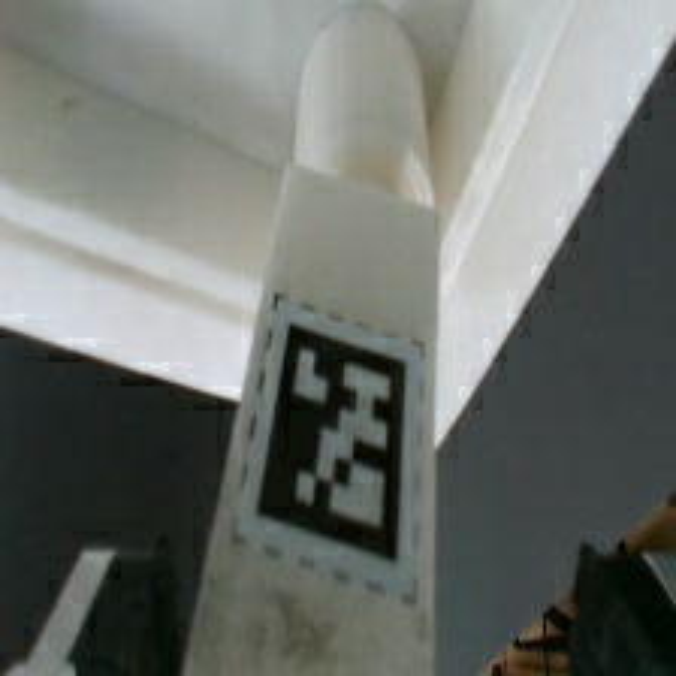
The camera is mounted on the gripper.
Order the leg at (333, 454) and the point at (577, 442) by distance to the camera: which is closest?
leg at (333, 454)
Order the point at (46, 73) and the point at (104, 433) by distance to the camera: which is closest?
point at (46, 73)
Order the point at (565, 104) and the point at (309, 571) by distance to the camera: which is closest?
point at (309, 571)
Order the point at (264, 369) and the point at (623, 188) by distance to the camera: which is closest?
point at (264, 369)
